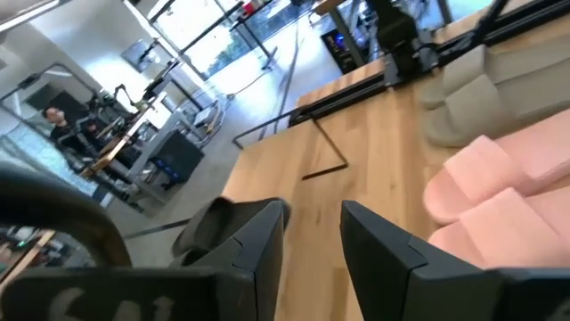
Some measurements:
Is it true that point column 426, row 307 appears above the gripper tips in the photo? no
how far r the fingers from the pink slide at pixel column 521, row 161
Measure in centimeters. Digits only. 42.5
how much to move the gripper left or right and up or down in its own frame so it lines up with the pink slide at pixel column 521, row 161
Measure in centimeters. 31.4 to the right, then 7.7 down
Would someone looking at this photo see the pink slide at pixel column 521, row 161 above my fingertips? yes
